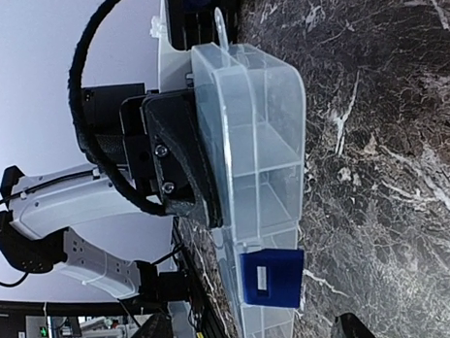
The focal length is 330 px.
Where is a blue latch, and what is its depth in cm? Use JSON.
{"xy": [272, 272], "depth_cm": 9.8}
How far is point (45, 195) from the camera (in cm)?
30.9
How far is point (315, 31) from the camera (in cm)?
29.9
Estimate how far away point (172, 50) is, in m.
0.180
